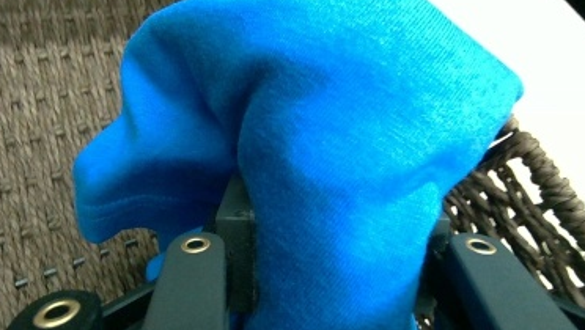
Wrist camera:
What's the extra depth of pixel (40,278) beyond pixel (397,197)?
A: 3.2 inches B: 2.0 inches C: 0.8 inches D: 1.2 inches
Answer:
A
Which is farther away in this picture, pixel (51,112) or pixel (16,267)?
A: pixel (51,112) B: pixel (16,267)
Answer:
A
Find how much deeper pixel (19,278) is than pixel (169,272) in this image.
A: 13.3 inches B: 6.7 inches C: 3.4 inches D: 1.7 inches
Answer:
C
What's the depth to pixel (247,302)?
A: 3.1 inches B: 5.9 inches C: 1.6 inches D: 11.1 inches
Answer:
A
